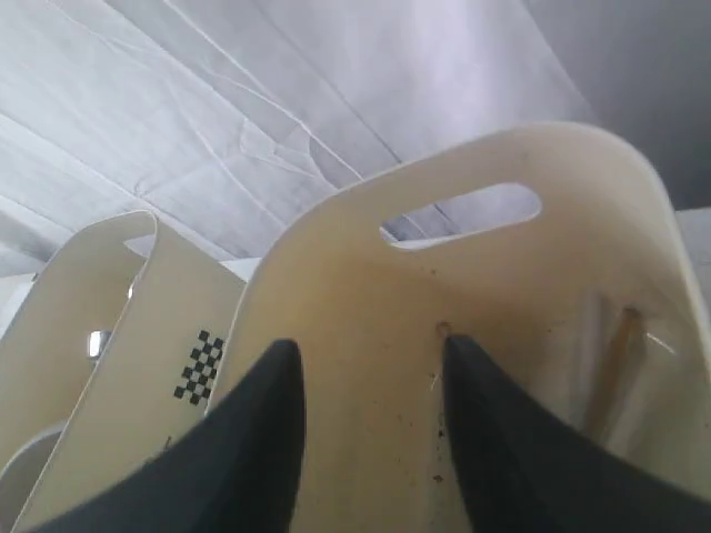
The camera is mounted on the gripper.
Q1. distance from fingertips to the chopsticks near <622, 355> (m)?
A1. 0.224 m

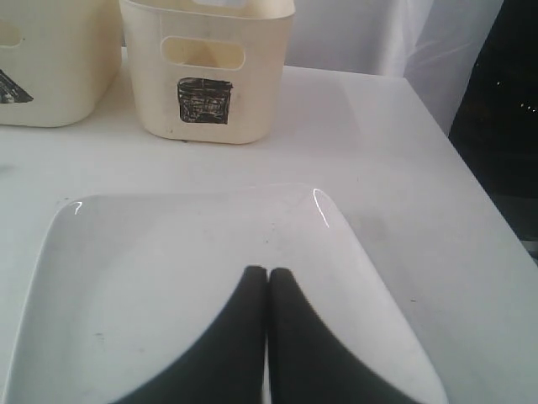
Q2. distance from fingertips to the white plate near <168, 269> (m)?
A2. 0.234 m

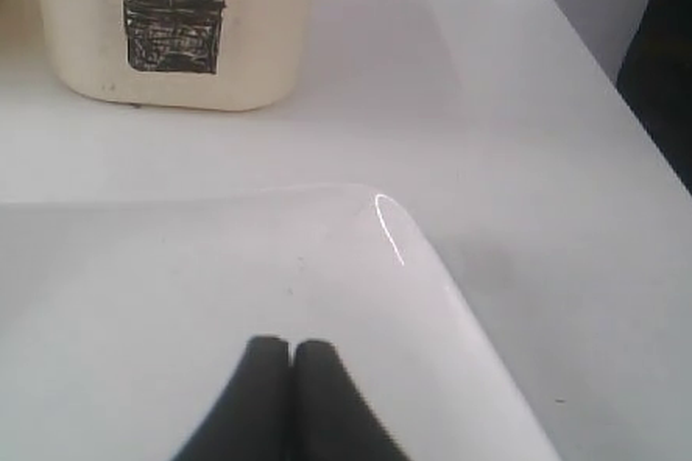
Q3. distance from fingertips to the plate near <106, 343> (m)?
A3. 0.234 m

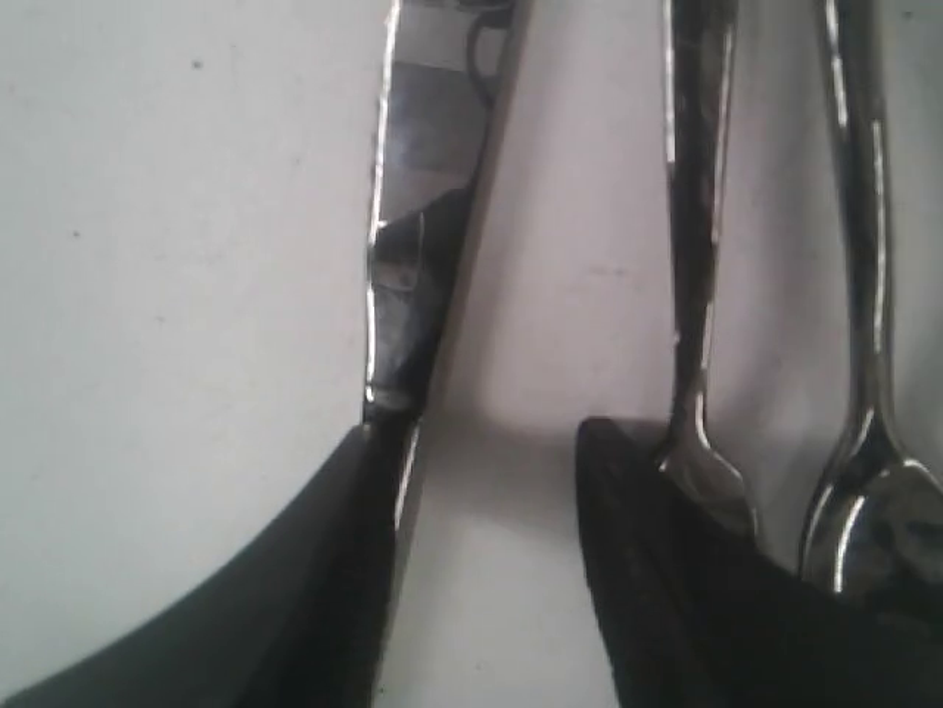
Q4. distance from fingertips to the fork near <696, 221> (m)?
A4. 0.059 m

